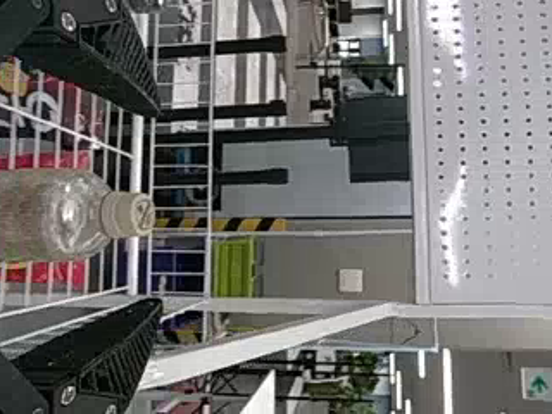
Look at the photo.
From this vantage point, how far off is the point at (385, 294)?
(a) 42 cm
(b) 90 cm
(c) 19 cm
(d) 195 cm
d

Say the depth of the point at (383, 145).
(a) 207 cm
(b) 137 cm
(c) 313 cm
b

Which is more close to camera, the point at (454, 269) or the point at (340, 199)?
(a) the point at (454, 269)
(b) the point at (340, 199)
a

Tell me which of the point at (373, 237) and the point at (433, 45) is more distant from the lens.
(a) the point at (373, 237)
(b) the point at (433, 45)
a

